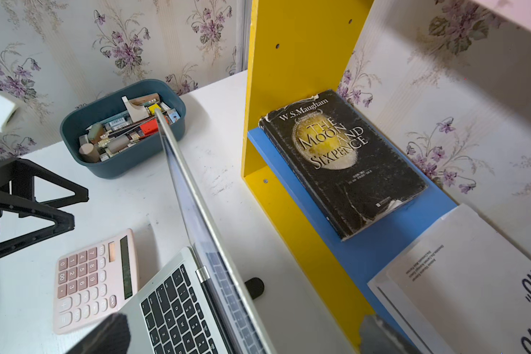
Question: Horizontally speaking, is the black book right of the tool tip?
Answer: yes

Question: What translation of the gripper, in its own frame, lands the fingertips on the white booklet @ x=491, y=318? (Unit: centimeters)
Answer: 25.2 centimetres to the right, then 13.0 centimetres down, then 10.3 centimetres forward

